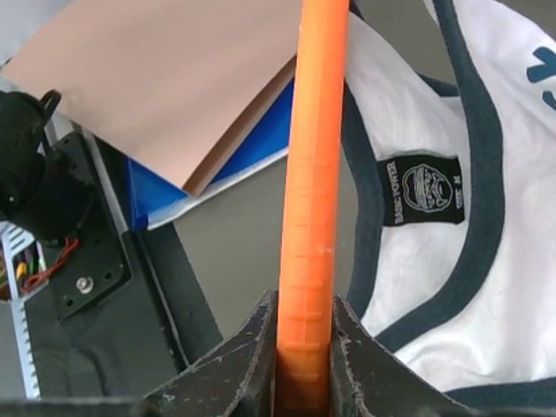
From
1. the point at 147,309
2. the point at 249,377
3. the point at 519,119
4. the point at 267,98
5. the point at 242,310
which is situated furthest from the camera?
the point at 267,98

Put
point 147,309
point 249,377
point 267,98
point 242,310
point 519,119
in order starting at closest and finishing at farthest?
point 249,377
point 519,119
point 242,310
point 147,309
point 267,98

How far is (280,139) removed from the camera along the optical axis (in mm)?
437

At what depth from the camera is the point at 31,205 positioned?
0.43 metres

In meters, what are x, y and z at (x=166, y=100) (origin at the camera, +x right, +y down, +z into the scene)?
(-0.098, -0.095, 0.477)

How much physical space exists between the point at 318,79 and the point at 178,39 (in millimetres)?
448

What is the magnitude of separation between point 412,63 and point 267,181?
0.15 meters

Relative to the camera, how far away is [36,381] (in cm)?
42.8

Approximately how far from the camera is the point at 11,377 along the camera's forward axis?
443mm

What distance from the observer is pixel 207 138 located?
0.43 m

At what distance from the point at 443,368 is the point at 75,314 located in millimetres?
302

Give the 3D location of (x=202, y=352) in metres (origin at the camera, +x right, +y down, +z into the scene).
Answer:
(-0.055, 0.106, 0.388)

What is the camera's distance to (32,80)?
55.9 centimetres

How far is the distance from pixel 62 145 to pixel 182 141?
16.6cm

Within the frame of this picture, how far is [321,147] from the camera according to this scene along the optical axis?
0.10 meters

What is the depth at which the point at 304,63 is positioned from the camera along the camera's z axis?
10.9 cm

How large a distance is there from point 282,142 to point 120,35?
0.780ft

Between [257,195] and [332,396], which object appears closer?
[332,396]

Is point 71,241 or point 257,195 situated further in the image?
point 71,241

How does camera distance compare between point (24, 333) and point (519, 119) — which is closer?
point (519, 119)

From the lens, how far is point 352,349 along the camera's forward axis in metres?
0.10

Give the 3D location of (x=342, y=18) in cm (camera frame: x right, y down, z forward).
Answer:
(1.4, -4.1, 11.3)

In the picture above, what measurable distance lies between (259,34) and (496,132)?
0.29 meters
